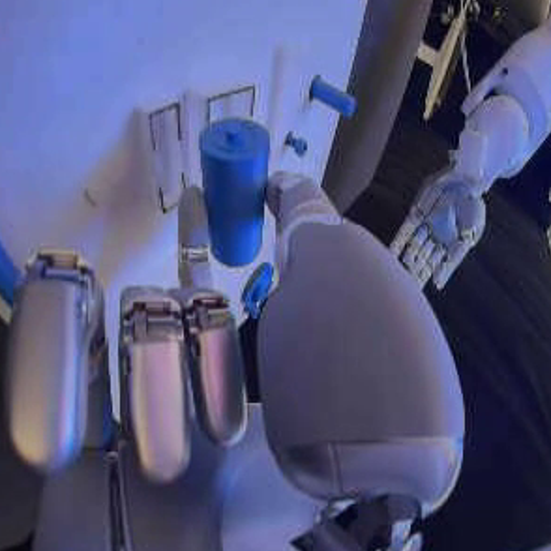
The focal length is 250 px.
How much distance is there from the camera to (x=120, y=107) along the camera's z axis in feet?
0.336

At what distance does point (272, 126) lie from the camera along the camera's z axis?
205 mm

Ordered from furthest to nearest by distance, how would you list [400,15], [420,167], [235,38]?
[420,167]
[400,15]
[235,38]

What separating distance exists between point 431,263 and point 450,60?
153.8 centimetres

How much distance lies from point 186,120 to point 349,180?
1.582ft

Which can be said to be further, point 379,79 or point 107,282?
point 379,79

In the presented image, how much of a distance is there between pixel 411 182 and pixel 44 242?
1.772 metres

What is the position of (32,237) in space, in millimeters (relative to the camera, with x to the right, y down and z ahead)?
(-125, -15, 92)

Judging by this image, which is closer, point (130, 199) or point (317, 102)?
point (130, 199)

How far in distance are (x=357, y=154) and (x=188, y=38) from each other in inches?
17.72

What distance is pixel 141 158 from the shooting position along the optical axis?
0.422ft

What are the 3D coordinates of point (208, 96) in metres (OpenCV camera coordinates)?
(-0.037, -0.083, 0.128)

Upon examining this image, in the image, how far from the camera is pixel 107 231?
133 mm

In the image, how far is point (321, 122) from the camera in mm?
280

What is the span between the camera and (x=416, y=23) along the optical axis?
0.408m

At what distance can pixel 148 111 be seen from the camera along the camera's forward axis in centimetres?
10.8

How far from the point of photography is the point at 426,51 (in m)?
1.095

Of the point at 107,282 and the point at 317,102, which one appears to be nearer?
the point at 107,282

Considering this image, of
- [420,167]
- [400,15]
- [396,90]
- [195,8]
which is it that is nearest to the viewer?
[195,8]

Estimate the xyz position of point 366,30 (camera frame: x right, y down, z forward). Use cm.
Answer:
(12.6, -25.1, 25.9)

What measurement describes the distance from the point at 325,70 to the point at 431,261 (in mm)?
247

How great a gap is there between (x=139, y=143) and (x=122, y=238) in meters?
0.053

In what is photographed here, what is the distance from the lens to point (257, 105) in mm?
181
